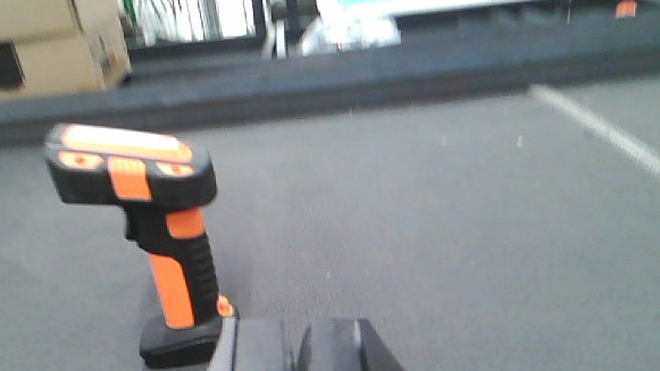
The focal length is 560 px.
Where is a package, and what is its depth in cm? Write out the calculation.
Location: (81, 61)
Endpoints: (23, 42), (33, 95)
Size in pixels = √((33 − 23)² + (95 − 42)²) = 54 px
True size ≈ 8.5 cm
Distance = focal length × true size / size in pixels = 560 × 8.5 / 54 = 88.1 cm
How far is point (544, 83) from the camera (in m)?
0.894
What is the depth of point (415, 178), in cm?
66.1
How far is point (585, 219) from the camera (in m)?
0.538
